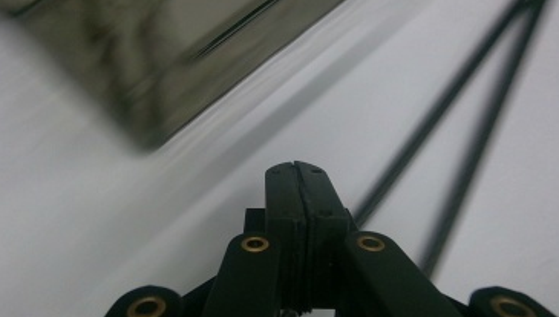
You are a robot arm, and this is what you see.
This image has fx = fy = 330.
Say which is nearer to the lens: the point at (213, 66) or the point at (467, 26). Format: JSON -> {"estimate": "point at (213, 66)"}
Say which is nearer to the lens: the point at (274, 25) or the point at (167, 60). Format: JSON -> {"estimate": "point at (167, 60)"}
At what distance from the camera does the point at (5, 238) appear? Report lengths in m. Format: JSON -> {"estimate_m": 0.133}
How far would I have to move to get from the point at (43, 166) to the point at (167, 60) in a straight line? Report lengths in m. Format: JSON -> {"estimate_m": 0.085}
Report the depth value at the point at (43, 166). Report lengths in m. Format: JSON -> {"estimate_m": 0.145}
